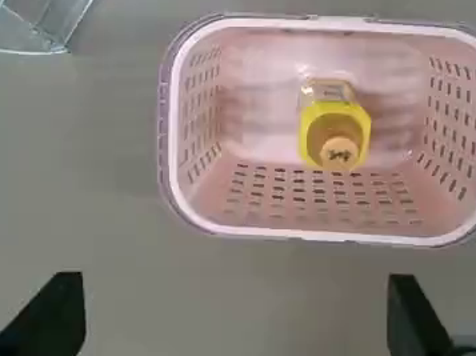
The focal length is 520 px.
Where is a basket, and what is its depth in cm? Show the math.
Position in the image: (187, 187)
Edge pixels: (327, 241), (340, 16)
Apparent size = √((340 − 327)² + (241 − 16)²) = 225 px
Actual size ≈ 20.1 cm
Depth = focal length × actual size ÷ apparent size = 520 × 20.1 ÷ 225 = 46.5 cm
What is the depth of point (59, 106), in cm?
63.0
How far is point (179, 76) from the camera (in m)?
0.44
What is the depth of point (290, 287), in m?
0.66
